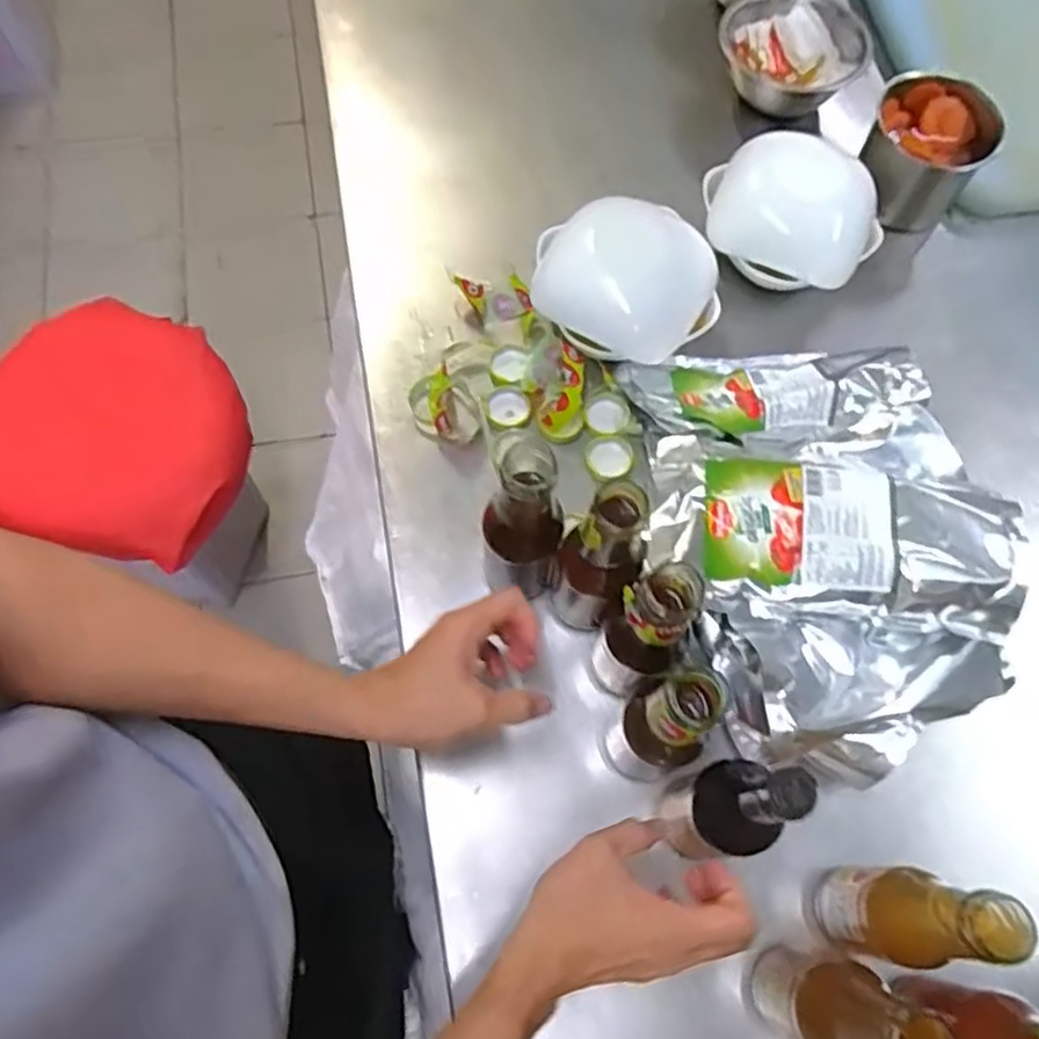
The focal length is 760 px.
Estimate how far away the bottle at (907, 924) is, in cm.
48.7
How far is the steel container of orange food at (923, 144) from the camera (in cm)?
75.9
